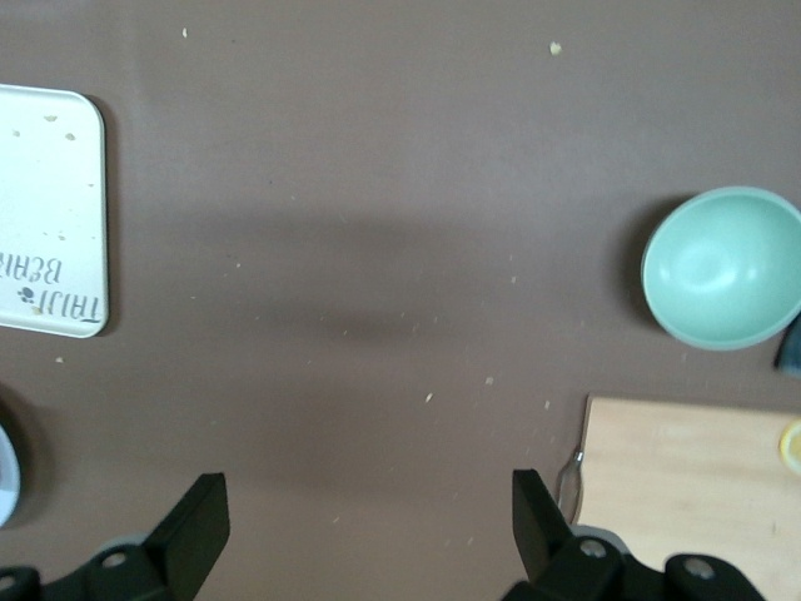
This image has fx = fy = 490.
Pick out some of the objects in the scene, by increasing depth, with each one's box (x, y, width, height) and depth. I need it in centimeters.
- mint green bowl: [642, 187, 159, 164]; 44.0 cm
- wooden cutting board: [579, 397, 222, 204]; 48.4 cm
- white plate: [0, 85, 108, 253]; 53.4 cm

